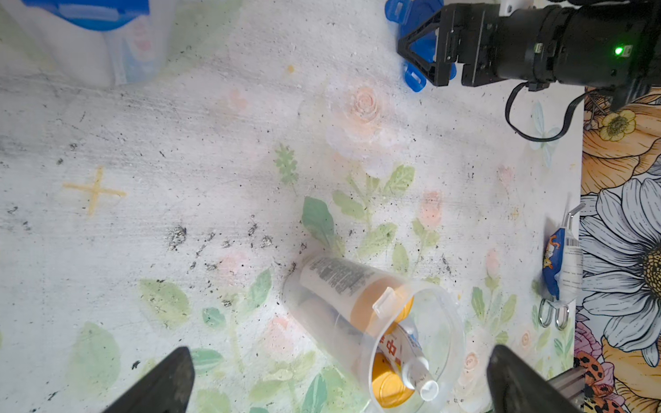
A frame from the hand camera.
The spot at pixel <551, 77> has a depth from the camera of 25.1 cm.
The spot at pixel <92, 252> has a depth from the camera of 21.2 cm.
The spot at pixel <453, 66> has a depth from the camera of 29.3 cm.
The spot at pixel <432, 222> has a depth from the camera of 38.0 cm.
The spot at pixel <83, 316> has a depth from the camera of 21.1 cm.
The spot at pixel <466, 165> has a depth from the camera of 41.3 cm.
